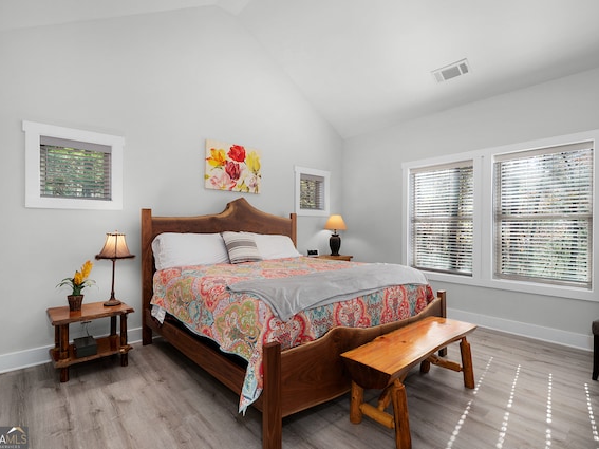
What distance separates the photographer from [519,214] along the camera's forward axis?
12.0 feet

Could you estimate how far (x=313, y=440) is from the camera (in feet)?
5.89

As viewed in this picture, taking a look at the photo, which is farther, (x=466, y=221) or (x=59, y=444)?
(x=466, y=221)

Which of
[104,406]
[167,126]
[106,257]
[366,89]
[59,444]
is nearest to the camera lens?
[59,444]

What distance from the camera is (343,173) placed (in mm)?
5474

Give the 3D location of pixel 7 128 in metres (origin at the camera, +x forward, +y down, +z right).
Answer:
(2.69, -0.77, -2.34)

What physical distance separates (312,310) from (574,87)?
11.2 feet

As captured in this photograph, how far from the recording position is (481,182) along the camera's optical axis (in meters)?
3.87

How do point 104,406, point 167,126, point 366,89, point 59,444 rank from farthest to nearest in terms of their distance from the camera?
point 366,89 → point 167,126 → point 104,406 → point 59,444

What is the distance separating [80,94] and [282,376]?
3024 millimetres

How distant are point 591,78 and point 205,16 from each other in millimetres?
3995

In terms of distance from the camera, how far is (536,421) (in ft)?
6.49

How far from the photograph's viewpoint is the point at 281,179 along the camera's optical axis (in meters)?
4.66

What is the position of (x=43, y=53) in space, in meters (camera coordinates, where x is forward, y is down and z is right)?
(2.84, -1.45, -2.17)

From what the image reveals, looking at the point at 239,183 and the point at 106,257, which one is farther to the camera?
the point at 239,183

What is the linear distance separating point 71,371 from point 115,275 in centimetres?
89

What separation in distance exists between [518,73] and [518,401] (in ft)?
9.98

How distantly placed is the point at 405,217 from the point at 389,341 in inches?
111

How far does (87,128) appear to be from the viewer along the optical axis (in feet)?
10.1

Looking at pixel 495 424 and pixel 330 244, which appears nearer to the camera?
pixel 495 424

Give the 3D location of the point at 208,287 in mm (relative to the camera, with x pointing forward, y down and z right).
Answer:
(2243, 424, -607)

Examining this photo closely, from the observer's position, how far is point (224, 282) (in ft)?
7.50

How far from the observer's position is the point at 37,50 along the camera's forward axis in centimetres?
282
